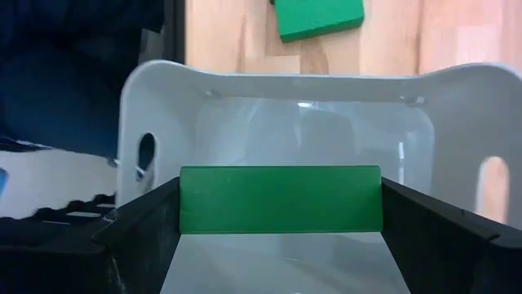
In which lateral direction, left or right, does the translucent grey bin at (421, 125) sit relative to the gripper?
right

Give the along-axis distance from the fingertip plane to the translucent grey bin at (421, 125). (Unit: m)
0.082

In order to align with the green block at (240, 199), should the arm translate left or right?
left

